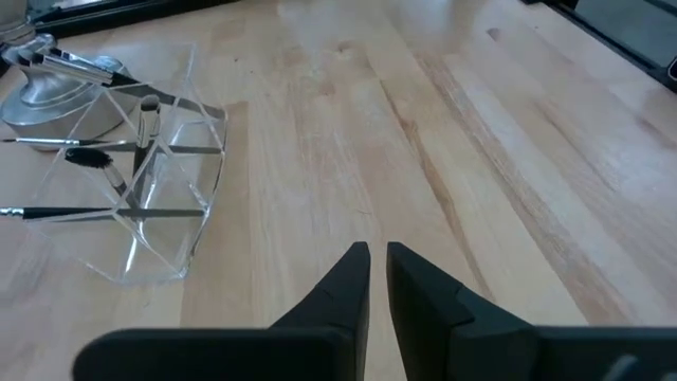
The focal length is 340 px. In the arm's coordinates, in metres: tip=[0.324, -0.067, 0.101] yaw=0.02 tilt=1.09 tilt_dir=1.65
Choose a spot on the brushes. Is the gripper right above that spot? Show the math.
Brushes: pixel (96, 159)
Going straight down, the gripper lands at: (382, 359)
Gap right in the picture ≈ -0.113 m
Gap up in the picture ≈ 0.048 m
Picture right, in the arm's axes = (cos(yaw), sin(yaw)) = (cos(0.02), sin(0.02)) = (1.000, 0.020)
Picture up, in the arm's axes = (-sin(yaw), cos(yaw)) = (-0.020, 1.000)
Move = gap right · picture right + gap up · picture up = -0.113 · (1.000, 0.020) + 0.048 · (-0.020, 1.000) = (-0.114, 0.046) m
Goal = tip + move = (0.324, -0.067) + (-0.114, 0.046) = (0.210, -0.021) m
Length of the move = √((-0.114)² + 0.046²) = 0.123 m
Lined up (within 0.02 m)? 0.123 ≥ 0.02, so no
